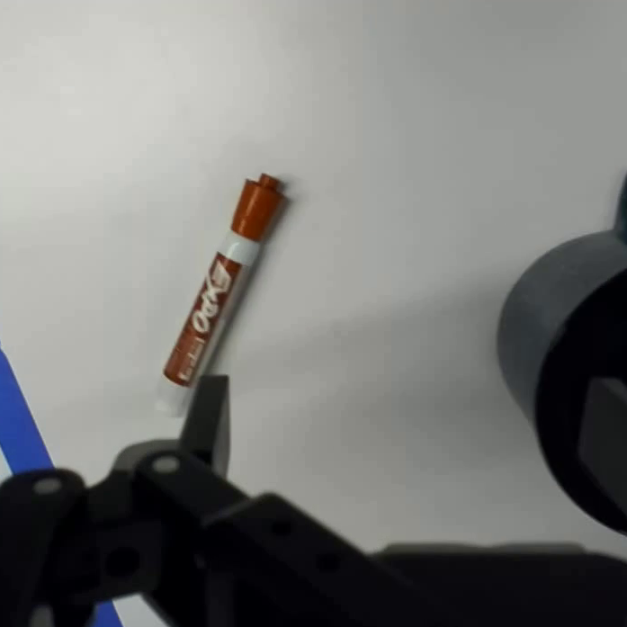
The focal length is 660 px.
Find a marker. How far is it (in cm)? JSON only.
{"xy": [262, 196], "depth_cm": 28.0}
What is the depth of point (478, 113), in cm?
27.9
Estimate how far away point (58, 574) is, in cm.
9.5
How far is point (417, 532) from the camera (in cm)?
33.1
